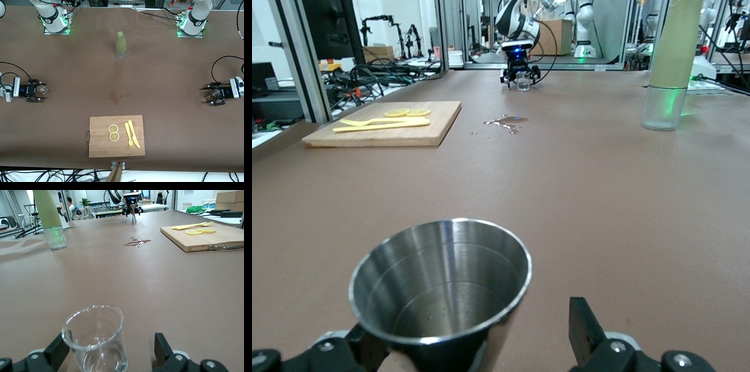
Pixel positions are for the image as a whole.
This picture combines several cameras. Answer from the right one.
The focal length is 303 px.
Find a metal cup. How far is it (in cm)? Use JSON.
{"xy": [440, 290], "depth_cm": 12.6}
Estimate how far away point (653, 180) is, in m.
0.40
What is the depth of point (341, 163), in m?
0.46
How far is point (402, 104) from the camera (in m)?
0.78
